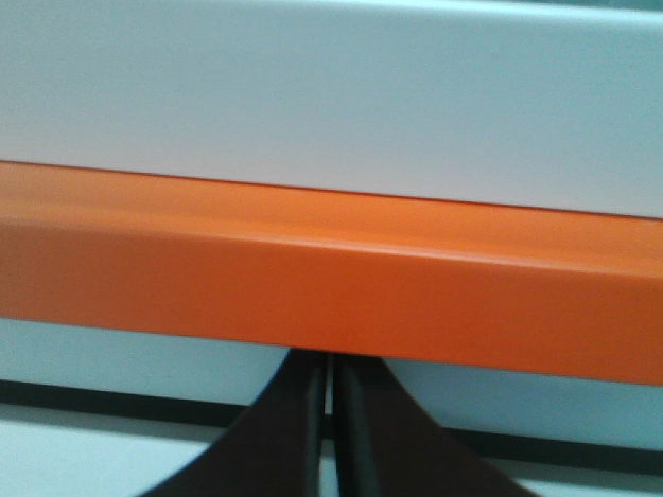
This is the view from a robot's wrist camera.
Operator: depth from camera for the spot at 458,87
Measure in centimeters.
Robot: 9.1 cm
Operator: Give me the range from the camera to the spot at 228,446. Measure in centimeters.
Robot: 6.8 cm
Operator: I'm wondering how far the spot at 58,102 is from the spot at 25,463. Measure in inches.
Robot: 3.7 in
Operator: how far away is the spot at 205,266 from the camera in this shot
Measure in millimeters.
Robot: 89 mm
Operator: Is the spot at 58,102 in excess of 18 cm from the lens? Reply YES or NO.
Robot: NO
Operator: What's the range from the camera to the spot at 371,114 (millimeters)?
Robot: 95 mm
